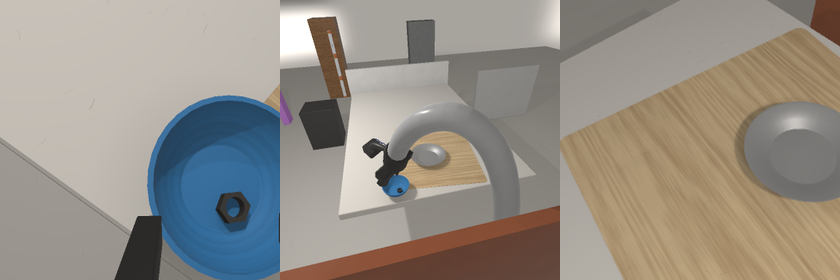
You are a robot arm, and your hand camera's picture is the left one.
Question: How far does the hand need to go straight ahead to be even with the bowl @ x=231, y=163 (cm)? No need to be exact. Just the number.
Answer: 10

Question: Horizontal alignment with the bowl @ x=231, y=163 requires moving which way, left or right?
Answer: right

